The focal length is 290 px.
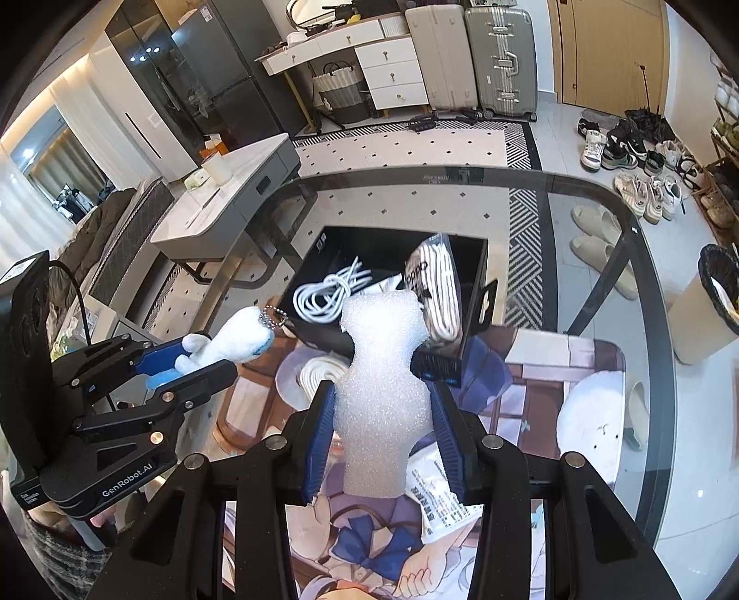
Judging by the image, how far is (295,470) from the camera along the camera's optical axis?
70mm

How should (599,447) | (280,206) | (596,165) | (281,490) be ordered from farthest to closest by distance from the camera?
(596,165) → (280,206) → (599,447) → (281,490)

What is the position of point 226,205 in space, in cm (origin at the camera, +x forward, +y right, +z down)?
(77.9, -52.0, -37.9)

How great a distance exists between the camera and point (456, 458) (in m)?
0.077

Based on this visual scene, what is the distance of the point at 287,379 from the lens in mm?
303

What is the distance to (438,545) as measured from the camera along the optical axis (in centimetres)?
18.6

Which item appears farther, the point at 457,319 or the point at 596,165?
the point at 596,165

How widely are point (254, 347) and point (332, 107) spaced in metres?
2.083

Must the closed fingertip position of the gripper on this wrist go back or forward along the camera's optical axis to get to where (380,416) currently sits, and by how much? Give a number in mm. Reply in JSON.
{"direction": "back", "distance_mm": 22}

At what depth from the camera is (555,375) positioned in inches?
9.07

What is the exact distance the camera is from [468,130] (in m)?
1.228

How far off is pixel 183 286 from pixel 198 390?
4.959 ft

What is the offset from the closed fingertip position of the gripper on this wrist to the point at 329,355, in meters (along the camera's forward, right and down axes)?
(0.153, -0.056, 0.000)

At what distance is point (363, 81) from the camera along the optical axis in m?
1.336

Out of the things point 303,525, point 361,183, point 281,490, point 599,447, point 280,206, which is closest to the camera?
point 281,490

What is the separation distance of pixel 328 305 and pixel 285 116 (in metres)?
2.137

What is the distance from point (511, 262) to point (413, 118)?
1.143 meters

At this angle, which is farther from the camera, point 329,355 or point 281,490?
point 329,355

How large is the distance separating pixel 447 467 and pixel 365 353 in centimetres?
5.8

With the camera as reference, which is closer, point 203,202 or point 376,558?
point 376,558

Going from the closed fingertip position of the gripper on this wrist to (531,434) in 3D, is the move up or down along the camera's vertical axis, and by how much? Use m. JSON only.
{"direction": "down", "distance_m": 0.065}

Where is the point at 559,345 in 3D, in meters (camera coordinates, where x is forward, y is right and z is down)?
(0.242, 0.175, 0.025)

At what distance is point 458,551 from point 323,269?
32.0 centimetres

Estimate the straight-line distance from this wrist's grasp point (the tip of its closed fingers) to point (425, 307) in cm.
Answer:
12.0

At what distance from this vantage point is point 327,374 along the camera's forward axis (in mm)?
270

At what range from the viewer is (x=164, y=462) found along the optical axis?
0.087 metres

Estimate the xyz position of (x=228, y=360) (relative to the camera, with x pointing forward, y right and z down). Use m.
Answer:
(0.152, -0.094, 0.025)
